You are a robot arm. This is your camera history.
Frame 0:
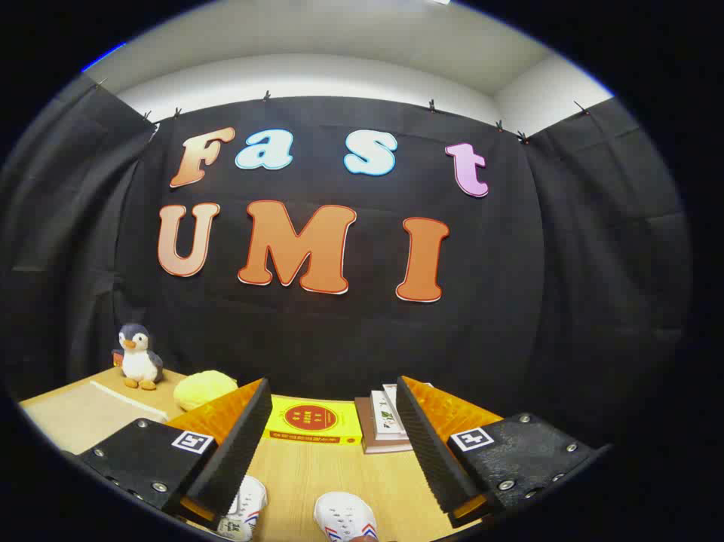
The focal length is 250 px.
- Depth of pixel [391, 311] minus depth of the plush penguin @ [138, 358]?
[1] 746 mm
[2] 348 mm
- [2]
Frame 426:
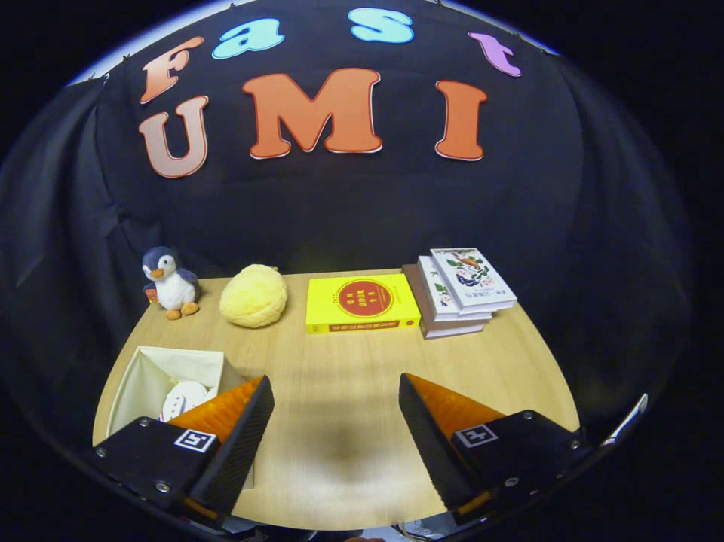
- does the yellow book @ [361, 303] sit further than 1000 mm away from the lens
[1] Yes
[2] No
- [2]
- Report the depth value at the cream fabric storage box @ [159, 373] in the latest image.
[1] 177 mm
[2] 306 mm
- [2]
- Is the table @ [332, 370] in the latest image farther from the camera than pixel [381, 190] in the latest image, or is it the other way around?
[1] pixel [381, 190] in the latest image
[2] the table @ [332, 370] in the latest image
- [1]
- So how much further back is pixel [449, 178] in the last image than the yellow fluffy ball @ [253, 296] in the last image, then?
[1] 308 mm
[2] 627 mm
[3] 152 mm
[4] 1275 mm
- [3]
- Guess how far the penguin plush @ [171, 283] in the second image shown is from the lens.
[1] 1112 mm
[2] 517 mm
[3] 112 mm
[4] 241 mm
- [2]
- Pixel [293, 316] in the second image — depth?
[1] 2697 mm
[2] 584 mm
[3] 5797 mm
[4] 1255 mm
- [2]
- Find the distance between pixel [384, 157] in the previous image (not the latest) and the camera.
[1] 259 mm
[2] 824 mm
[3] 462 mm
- [2]
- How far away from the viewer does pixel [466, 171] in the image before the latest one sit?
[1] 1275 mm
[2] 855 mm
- [2]
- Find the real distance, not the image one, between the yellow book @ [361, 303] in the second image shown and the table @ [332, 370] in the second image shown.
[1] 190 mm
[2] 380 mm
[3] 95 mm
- [1]
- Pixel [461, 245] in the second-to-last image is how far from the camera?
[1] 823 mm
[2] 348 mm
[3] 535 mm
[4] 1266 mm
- [1]
